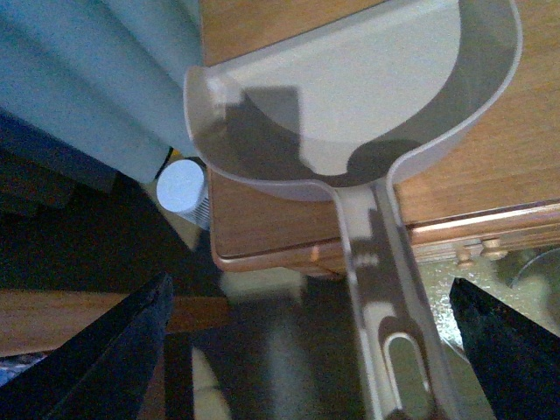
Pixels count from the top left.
L/R of the dustpan located at (x=350, y=88) w.r.t. gripper: right
fingertip plane to the dustpan located at (x=350, y=88): 212 mm
Image up/down needed from the tool axis for the dustpan located at (x=350, y=88): up
